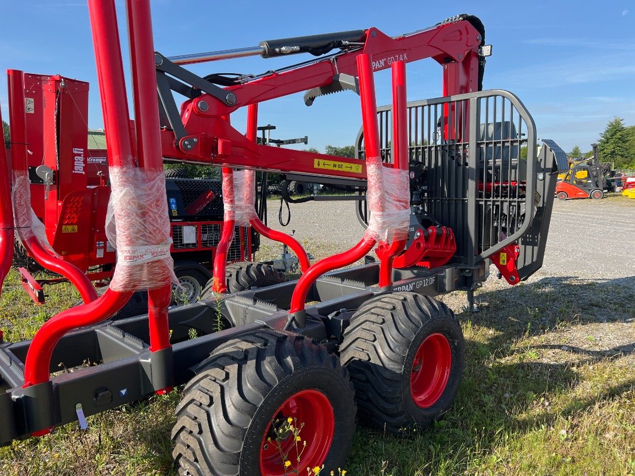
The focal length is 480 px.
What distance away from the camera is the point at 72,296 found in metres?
6.75

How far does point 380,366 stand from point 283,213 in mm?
17368

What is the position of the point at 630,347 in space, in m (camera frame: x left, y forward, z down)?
(-3.18, 4.84, 1.11)

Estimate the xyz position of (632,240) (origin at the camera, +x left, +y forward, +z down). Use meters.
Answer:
(-8.38, 12.67, 0.06)

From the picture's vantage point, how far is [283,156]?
321 centimetres

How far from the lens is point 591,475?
2.73 m

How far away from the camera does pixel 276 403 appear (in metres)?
2.30

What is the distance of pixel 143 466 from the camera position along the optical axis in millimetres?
2814

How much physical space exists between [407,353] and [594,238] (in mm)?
12232

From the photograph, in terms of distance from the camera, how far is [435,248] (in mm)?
4895

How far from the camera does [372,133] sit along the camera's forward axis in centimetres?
311

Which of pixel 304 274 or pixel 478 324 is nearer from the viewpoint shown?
pixel 304 274

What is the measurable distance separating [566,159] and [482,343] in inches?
79.7

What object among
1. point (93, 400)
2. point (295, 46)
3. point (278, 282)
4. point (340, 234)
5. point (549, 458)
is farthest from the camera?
point (340, 234)

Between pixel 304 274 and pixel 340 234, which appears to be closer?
pixel 304 274

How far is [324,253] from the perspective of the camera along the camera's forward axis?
1084cm

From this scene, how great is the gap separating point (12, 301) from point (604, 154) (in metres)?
48.4

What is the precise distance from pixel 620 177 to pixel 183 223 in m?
29.7

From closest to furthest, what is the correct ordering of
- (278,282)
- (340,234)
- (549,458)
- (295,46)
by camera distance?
(549,458), (295,46), (278,282), (340,234)

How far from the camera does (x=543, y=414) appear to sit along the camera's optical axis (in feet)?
11.3

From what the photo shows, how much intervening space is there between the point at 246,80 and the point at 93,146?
426cm

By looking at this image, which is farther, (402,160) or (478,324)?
(478,324)

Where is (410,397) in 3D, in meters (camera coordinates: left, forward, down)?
(-0.59, 3.03, 1.01)
